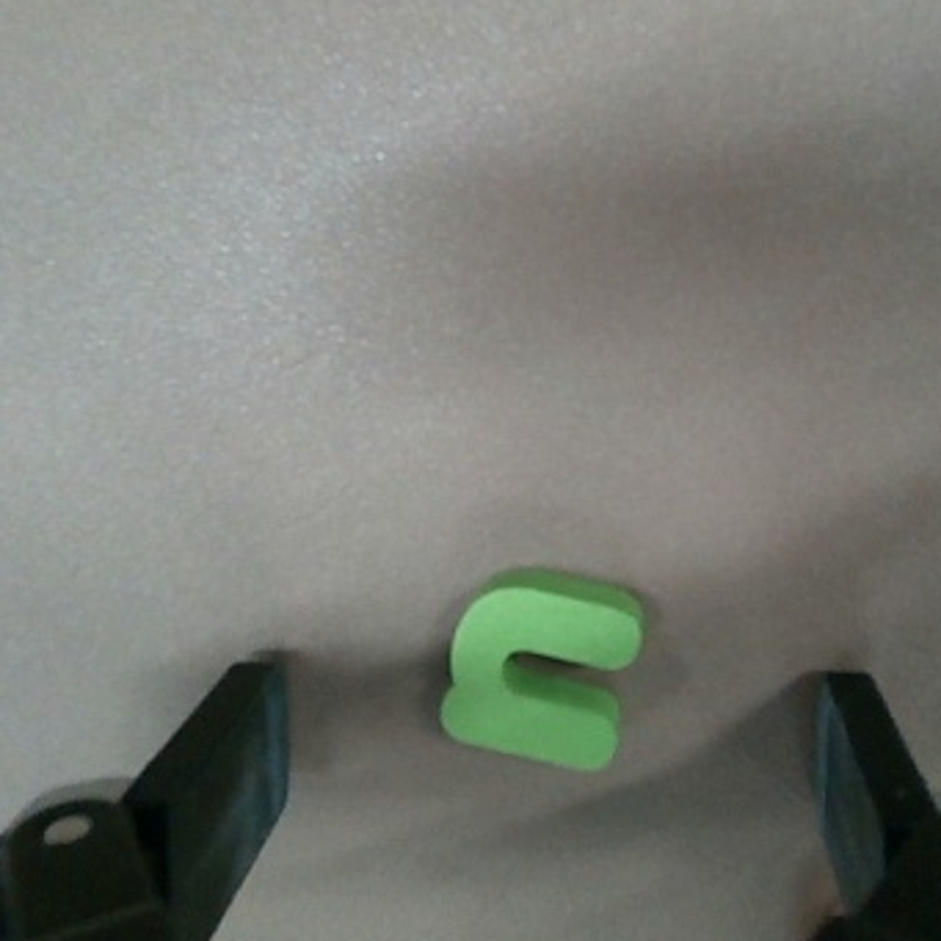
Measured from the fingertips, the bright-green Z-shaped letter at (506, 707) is 1.0in away.
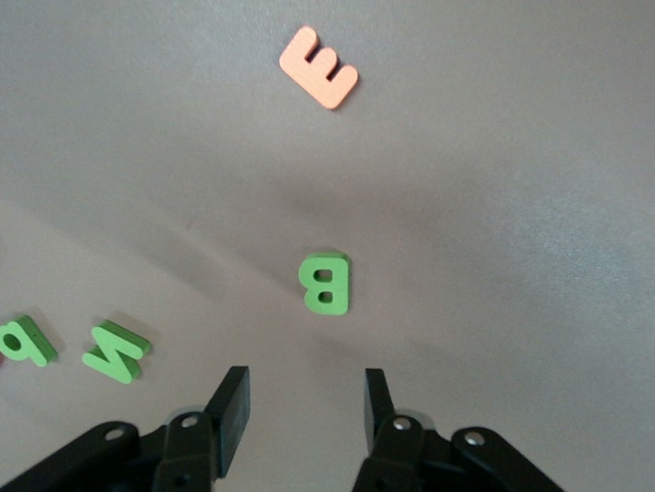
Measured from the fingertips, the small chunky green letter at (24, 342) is 7.2in away.
